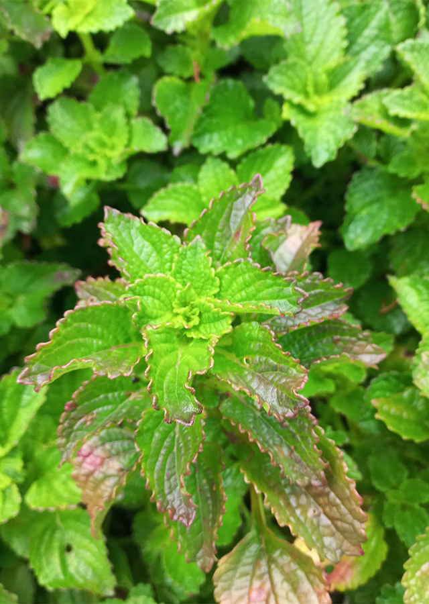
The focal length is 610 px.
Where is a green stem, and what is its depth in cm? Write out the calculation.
Pixel: (92, 54)
Opposite edges: (82, 33), (101, 74)
Apparent size = √((101 − 82)² + (74 − 33)²) = 45 px
Real size ≈ 2.3 cm
Depth = focal length × real size ÷ apparent size = 610 × 2.3 ÷ 45 = 31.2 cm
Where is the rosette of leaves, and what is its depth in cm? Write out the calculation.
Pixel: (213, 392)
Opposite edges: (156, 225), (280, 600)
Apparent size = √((280 − 156)² + (600 − 225)²) = 395 px
Real size ≈ 14.6 cm
Depth = focal length × real size ÷ apparent size = 610 × 14.6 ÷ 395 = 22.5 cm
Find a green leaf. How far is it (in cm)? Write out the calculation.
Pixel: (205, 511)
Opposite edges: (202, 571), (212, 442)
Apparent size = √((212 − 202)² + (571 − 442)²) = 129 px
Real size ≈ 4.9 cm
Depth = focal length × real size ÷ apparent size = 610 × 4.9 ÷ 129 = 23.2 cm
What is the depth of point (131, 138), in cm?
30.8
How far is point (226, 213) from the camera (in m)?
0.228
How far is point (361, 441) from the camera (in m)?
0.295
